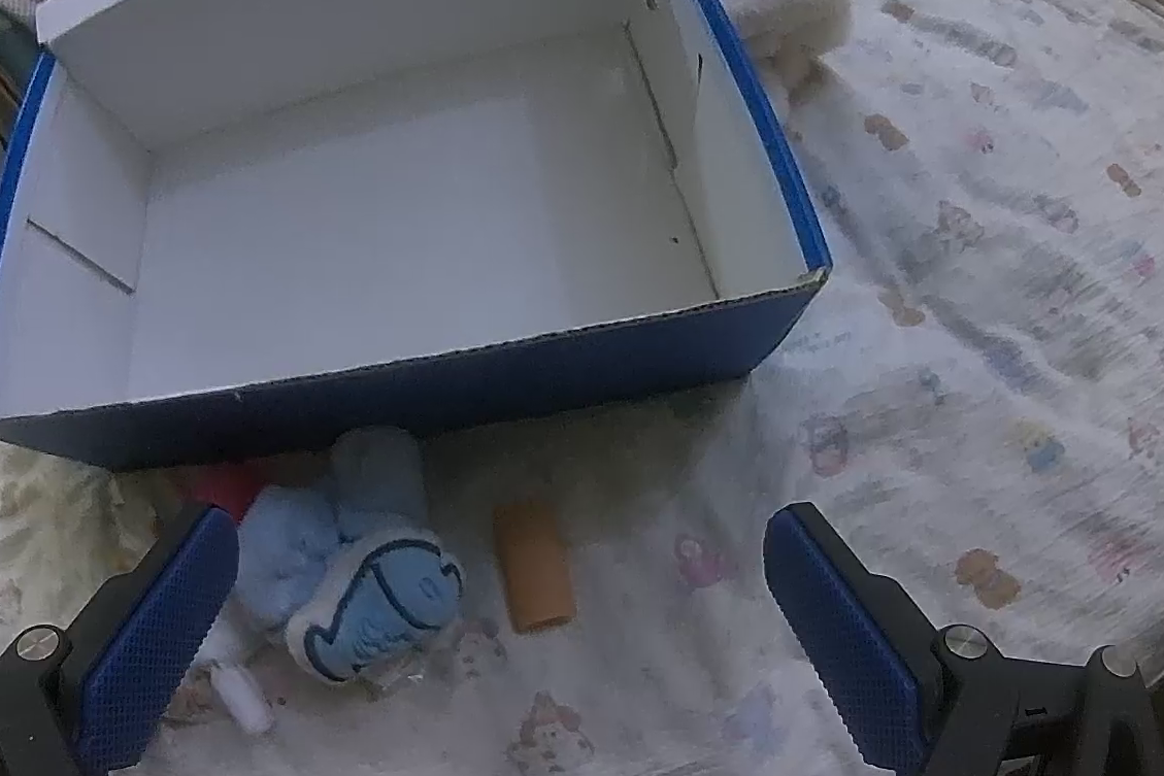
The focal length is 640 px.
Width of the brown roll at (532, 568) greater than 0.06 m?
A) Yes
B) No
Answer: B) No
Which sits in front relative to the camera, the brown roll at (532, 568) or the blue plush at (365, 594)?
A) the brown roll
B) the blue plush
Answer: B) the blue plush
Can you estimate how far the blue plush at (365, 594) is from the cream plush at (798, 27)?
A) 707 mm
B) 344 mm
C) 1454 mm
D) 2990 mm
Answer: B) 344 mm
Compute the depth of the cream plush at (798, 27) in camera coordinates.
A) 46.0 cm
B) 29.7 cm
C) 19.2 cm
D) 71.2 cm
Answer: B) 29.7 cm
